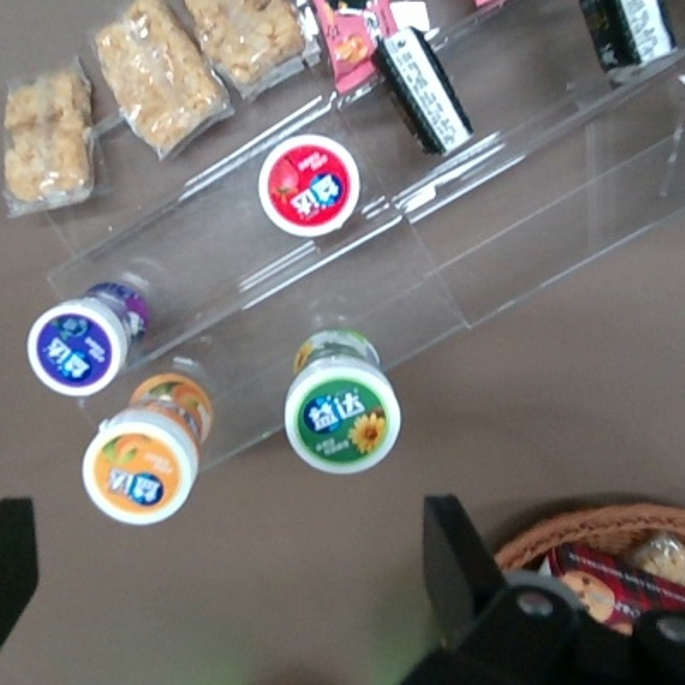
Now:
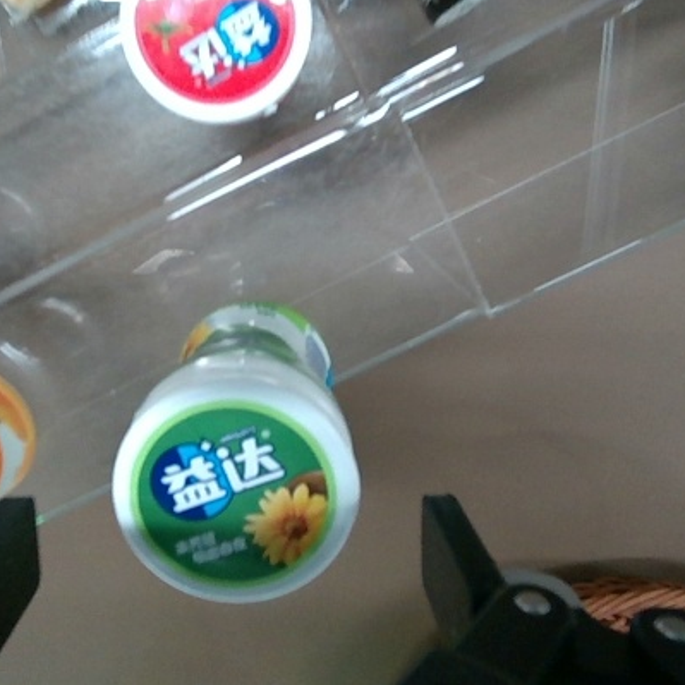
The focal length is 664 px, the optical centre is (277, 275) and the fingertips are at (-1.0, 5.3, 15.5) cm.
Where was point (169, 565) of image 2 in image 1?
[313, 456]
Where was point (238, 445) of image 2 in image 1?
[343, 396]
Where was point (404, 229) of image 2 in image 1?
[412, 281]
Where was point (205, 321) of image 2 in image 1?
[308, 341]
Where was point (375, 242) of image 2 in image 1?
[396, 289]
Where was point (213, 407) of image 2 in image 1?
[330, 380]
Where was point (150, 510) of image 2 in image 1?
[304, 430]
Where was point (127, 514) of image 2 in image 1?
[293, 433]
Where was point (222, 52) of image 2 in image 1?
[313, 200]
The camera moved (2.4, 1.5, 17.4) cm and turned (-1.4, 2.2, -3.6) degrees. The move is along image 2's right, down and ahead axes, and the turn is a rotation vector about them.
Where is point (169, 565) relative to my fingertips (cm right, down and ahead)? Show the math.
In image 1: (313, 456)
Lens distortion: small
With the camera's turn undone = (313, 456) rotated by (1.4, -2.2, 3.6) degrees = (276, 440)
Parallax in y = 440 - 565 = -125 px
Pixels from centre = 440 - 275 = 165 px
Depth = (focal length × move down - pixels from centre × move ahead) / parallax = (664 × 1.5 - 165 × 17.4) / (-125) = (996 - 2871) / (-125) = -1875 / (-125) = 15.0 cm
Right of the camera = (x - centre x) × depth / focal length = (169 - 277) × 15.0 / 664 = -2.4 cm
Down from the camera = (y - centre y) × depth / focal length = (565 - 275) × 15.0 / 664 = 6.6 cm
Offset = (right, down, depth) - fingertips = (-2.4, 6.6, 15.0) - (-1.0, 5.3, 15.5) = (-1.4, 1.3, -0.5) cm
Between the fingers? maybe
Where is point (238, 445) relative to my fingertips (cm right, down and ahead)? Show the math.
In image 1: (343, 396)
Lens distortion: small
With the camera's turn undone = (343, 396) rotated by (1.4, -2.2, 3.6) degrees = (310, 382)
Parallax in x = 310 - 238 = 72 px
Pixels from centre = 310 - 277 = 33 px
Depth = (focal length × move right - pixels from centre × move ahead) / parallax = (664 × 2.4 - 33 × 17.4) / 72 = (1593.6 - 574.2) / 72 = 1019.4 / 72 = 14.2 cm
Right of the camera = (x - centre x) × depth / focal length = (238 - 277) × 14.2 / 664 = -0.8 cm
Down from the camera = (y - centre y) × depth / focal length = (445 - 275) × 14.2 / 664 = 3.6 cm
Offset = (right, down, depth) - fingertips = (-0.8, 3.6, 14.2) - (-1.0, 5.3, 15.5) = (0.2, -1.7, -1.3) cm
Between the fingers? no
